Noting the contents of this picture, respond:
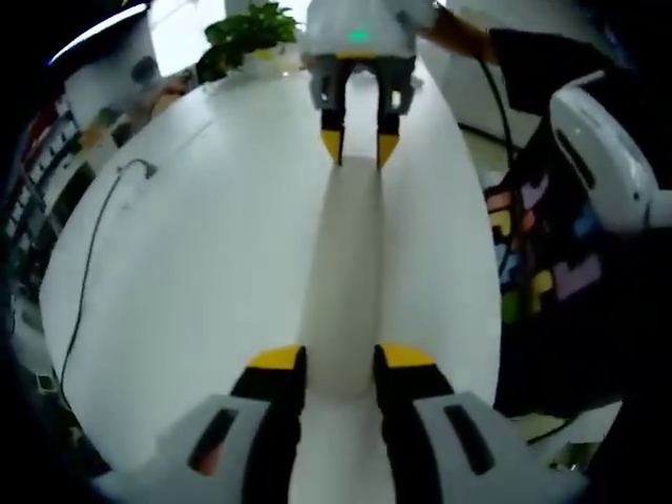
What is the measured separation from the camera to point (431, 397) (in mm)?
59

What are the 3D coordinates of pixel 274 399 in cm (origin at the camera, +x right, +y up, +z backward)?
(-2.4, -5.3, -6.2)

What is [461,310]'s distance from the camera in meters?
0.170

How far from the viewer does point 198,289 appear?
0.595 feet

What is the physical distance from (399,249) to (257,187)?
0.607 ft

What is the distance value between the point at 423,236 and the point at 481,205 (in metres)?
0.109

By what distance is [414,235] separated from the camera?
21.2cm

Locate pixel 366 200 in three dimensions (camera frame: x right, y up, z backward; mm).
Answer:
(24, 49, -211)

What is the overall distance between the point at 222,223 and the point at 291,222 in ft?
0.279

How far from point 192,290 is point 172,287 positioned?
32 mm

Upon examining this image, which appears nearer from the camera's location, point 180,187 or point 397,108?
point 397,108

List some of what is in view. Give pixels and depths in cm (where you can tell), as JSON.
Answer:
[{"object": "black cable", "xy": [92, 247]}, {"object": "white table", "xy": [189, 263], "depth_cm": 19.7}, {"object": "potted plant", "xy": [248, 28]}]

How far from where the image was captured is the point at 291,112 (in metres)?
0.381

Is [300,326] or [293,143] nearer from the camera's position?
[300,326]

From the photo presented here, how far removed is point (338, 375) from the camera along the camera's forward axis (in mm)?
116

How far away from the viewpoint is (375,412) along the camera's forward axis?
13.0 cm

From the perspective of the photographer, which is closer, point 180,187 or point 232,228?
point 232,228

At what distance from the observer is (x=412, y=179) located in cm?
25.9
